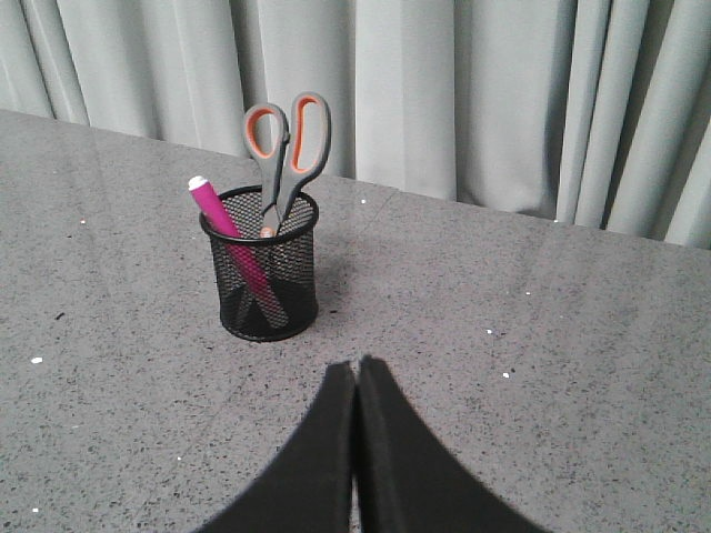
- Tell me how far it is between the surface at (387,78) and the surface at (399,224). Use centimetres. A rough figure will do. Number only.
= 16
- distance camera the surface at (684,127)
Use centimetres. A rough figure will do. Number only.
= 56
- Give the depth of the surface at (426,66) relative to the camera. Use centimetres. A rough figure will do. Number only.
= 58
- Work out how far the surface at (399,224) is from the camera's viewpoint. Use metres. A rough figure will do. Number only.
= 0.59
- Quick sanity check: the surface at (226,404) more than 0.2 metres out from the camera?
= Yes
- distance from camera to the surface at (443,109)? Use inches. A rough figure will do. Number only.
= 24
